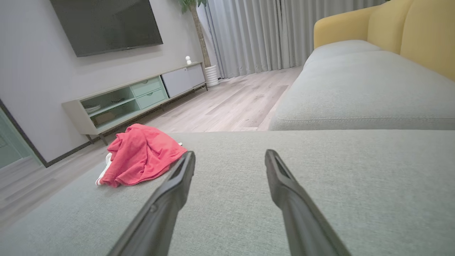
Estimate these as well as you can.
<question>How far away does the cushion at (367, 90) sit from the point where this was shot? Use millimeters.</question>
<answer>Approx. 530 millimeters.</answer>
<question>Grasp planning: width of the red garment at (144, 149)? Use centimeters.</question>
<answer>Approx. 17.9 centimeters.</answer>
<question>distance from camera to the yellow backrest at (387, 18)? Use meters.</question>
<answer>Approx. 1.222 meters.</answer>
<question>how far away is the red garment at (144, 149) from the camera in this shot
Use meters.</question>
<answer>Approx. 0.405 meters.</answer>
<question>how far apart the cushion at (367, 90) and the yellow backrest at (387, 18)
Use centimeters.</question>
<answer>Approx. 127.3 centimeters.</answer>
